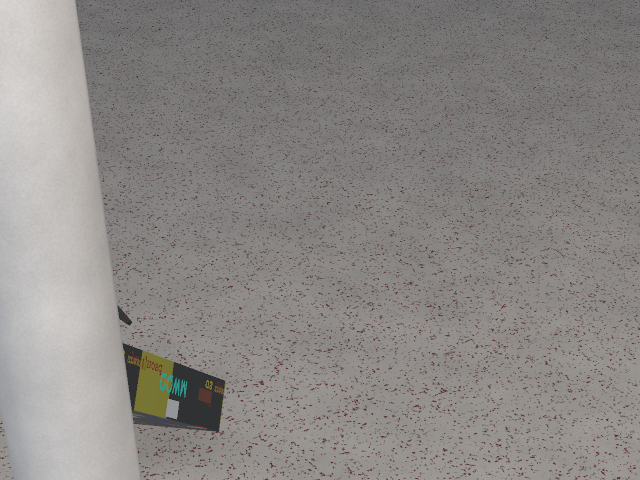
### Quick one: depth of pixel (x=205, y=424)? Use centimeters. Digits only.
85

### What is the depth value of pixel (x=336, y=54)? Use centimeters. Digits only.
174

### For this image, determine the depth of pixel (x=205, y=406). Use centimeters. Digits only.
85

